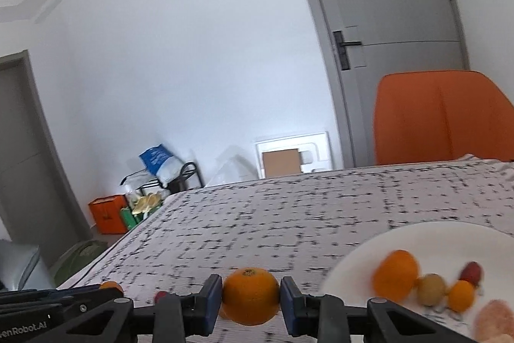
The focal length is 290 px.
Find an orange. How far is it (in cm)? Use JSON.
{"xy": [249, 298], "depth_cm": 13.1}
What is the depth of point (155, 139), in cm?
201.7
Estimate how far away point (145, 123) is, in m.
1.962
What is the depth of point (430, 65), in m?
1.213
